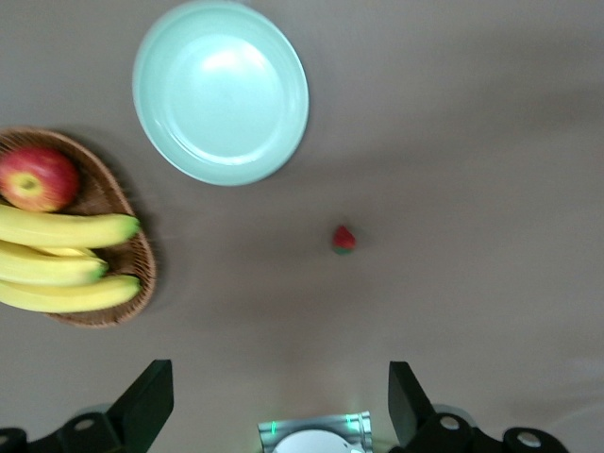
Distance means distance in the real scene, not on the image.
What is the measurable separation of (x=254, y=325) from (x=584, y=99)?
52.9 centimetres

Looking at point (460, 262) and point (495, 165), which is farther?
point (460, 262)

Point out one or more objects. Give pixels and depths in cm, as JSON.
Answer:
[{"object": "basket", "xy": [148, 267], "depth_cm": 49.3}, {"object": "apple", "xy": [38, 177], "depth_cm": 40.4}, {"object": "pale green plate", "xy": [221, 92], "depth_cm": 42.8}]

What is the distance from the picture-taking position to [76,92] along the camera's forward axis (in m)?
0.430

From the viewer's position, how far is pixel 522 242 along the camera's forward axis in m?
0.510

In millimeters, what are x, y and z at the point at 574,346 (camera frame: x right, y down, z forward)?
(424, 183, 570)

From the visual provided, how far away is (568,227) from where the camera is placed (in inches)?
19.77

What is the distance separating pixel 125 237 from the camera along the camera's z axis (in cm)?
45.3

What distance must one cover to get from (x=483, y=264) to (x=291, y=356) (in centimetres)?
32.2

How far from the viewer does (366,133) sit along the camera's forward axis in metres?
0.452

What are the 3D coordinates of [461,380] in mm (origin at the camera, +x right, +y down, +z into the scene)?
(259, 247, 598)

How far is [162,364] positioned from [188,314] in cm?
43.0

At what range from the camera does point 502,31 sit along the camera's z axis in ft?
1.349

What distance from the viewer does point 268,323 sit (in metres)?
0.556

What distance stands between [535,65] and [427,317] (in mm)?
360

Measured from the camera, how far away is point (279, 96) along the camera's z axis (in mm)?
430

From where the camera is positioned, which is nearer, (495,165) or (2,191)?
(2,191)

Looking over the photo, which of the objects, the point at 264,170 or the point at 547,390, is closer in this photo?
the point at 264,170
